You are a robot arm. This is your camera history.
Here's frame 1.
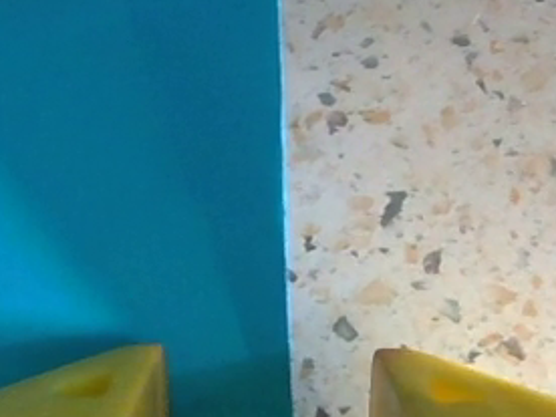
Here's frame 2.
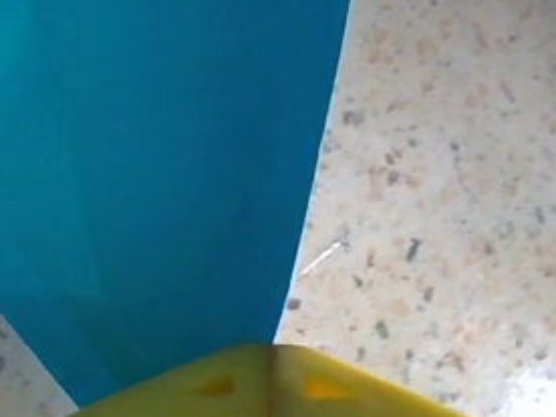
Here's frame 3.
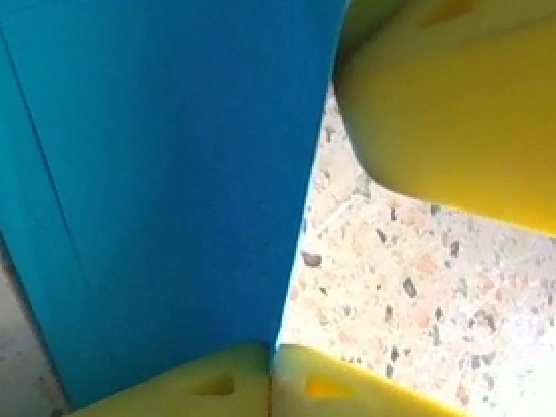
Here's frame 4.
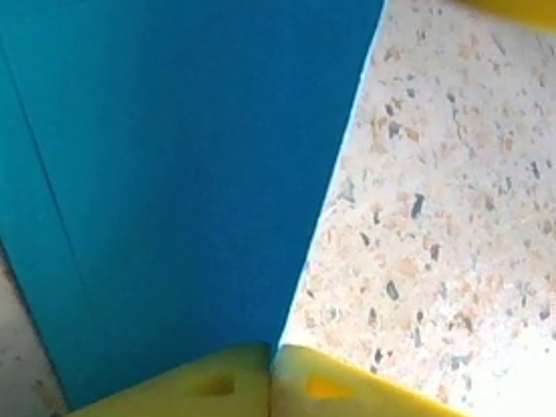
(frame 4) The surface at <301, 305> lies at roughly 12.0 centimetres from the camera.
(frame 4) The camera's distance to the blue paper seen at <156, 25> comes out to 9.8 centimetres.
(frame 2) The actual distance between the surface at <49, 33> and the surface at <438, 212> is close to 9.3 centimetres.
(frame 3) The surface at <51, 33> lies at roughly 8.8 centimetres from the camera.
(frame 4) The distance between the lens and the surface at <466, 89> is 16.4 centimetres.
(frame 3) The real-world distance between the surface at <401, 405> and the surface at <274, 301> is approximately 2.9 centimetres.
